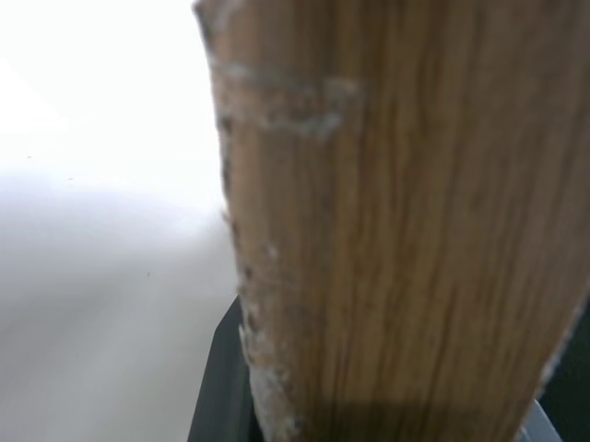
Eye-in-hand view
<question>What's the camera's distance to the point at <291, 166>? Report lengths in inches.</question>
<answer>1.7 in</answer>
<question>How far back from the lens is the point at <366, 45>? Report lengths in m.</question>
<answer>0.038 m</answer>
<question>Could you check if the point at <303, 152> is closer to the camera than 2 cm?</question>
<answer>No</answer>
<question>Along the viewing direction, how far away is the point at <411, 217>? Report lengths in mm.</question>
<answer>45 mm</answer>
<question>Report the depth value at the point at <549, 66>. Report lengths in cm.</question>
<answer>3.7 cm</answer>
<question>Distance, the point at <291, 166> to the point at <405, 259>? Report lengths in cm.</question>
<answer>1.9 cm</answer>
